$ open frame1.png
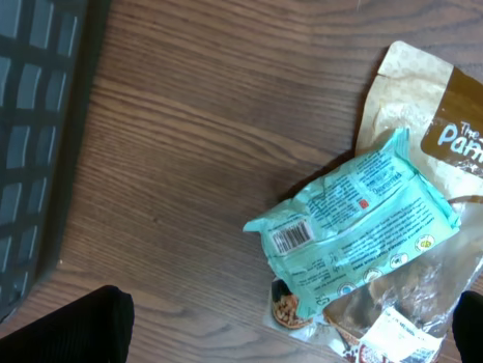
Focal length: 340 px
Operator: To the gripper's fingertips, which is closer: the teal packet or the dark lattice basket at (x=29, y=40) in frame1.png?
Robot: the teal packet
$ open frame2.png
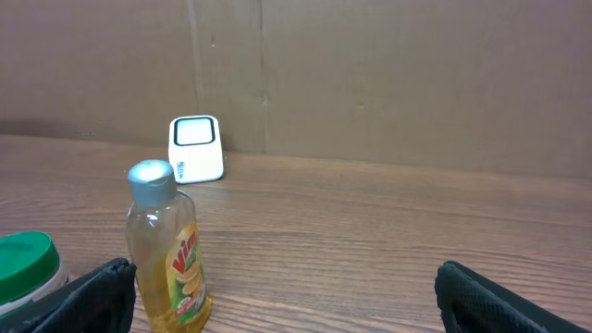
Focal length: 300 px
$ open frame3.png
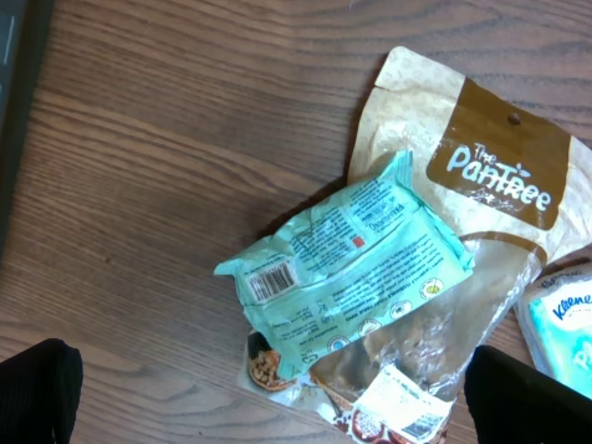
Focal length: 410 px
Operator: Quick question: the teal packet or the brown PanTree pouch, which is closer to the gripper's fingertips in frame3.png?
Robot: the teal packet
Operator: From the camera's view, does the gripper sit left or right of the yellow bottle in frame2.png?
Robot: right
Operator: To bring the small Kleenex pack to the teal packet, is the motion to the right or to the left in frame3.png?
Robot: left
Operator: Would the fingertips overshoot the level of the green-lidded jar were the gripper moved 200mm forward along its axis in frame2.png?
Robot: yes
